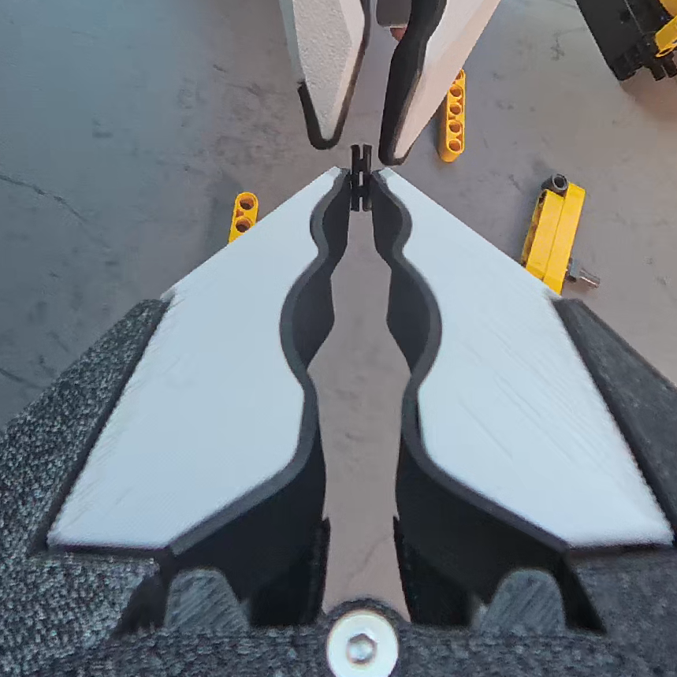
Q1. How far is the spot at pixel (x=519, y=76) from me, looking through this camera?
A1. Roughly 255 mm.

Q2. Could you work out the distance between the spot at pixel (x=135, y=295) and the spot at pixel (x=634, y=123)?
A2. Roughly 222 mm.

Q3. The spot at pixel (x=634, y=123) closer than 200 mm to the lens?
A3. No.

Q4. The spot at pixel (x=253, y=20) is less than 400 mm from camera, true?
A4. Yes.

